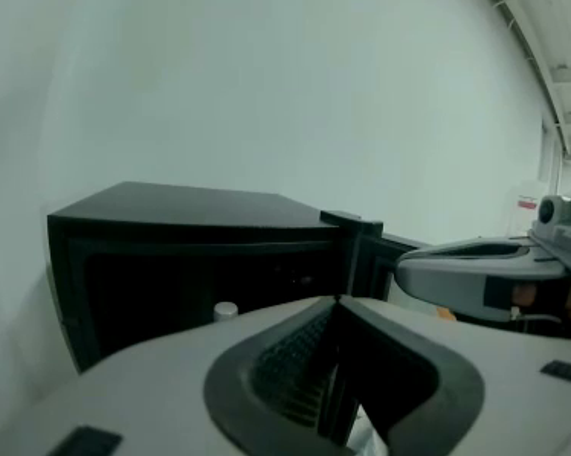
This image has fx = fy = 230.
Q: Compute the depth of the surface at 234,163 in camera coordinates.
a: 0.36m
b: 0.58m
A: b
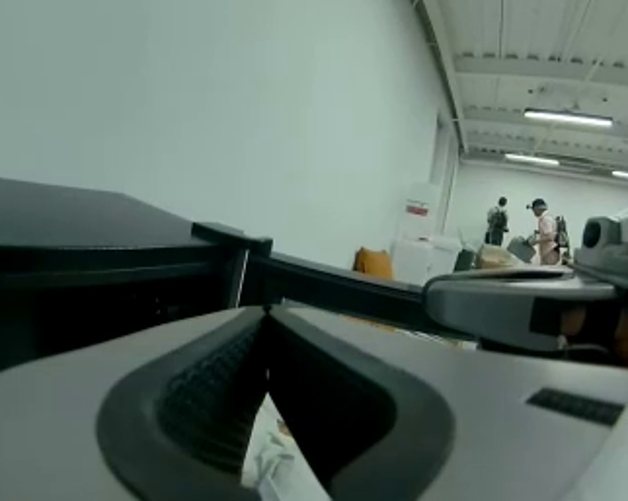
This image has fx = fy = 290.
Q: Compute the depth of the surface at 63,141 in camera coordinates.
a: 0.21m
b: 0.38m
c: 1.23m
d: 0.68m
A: b
